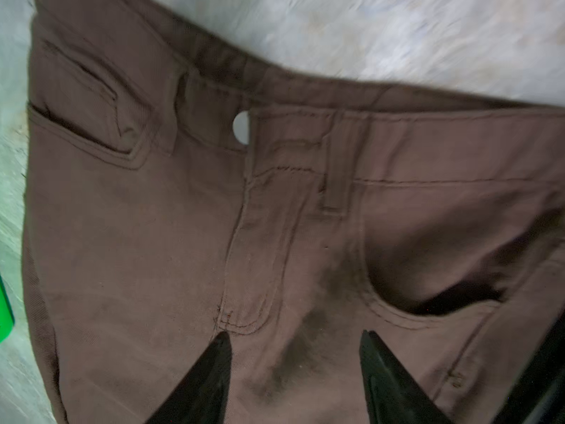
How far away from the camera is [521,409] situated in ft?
0.494

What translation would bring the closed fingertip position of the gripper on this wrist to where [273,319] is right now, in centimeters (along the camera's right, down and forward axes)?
(-1.1, 2.7, 8.9)

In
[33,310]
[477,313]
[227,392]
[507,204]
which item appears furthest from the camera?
[33,310]

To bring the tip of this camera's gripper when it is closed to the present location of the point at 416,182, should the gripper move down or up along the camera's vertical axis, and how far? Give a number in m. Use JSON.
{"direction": "up", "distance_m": 0.065}

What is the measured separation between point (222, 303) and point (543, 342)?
0.212 metres

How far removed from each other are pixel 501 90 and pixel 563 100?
1.00 inches

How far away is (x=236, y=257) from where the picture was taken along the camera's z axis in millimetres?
177

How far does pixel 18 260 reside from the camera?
0.279 m

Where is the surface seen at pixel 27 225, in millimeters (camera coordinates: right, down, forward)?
(-236, 12, 234)

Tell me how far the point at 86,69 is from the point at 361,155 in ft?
0.645

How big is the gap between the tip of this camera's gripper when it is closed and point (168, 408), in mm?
46

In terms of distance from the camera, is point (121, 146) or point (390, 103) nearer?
point (390, 103)

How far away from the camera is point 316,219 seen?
15.2cm

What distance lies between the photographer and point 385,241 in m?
0.143

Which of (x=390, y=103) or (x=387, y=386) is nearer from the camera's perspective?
(x=387, y=386)

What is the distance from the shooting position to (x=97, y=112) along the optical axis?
0.179 meters

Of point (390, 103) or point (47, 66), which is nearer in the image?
point (390, 103)

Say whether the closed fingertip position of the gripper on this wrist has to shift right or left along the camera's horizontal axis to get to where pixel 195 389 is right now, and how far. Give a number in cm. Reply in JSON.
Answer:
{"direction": "left", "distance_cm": 2.9}

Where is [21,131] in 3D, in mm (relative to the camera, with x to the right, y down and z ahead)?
(-221, -64, 213)

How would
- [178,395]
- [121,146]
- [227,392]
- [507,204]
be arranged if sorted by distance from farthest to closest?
[121,146] → [507,204] → [227,392] → [178,395]

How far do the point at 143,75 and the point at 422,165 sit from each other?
182 mm

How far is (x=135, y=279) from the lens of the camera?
212 millimetres

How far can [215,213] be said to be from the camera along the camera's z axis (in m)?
0.172

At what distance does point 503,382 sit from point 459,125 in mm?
159

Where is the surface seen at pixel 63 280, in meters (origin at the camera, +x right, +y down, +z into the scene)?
(-0.209, 0.061, 0.241)

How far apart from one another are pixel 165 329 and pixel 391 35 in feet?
0.879

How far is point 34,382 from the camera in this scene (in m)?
0.375
